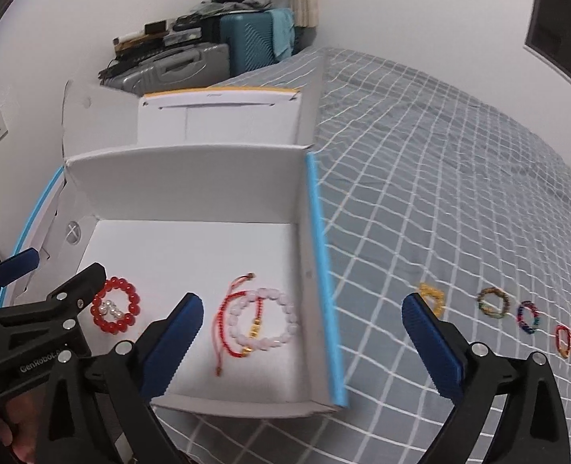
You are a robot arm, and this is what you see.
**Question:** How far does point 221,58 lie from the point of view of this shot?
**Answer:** The depth is 72.2 centimetres.

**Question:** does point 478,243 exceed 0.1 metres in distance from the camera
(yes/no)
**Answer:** yes

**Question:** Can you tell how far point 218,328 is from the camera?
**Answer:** About 24.3 centimetres from the camera.

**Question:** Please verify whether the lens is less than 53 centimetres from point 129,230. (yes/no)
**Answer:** yes

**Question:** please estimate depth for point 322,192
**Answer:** The depth is 38.1 centimetres.

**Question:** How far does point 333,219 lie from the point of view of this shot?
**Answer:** Roughly 34.5 centimetres from the viewpoint.

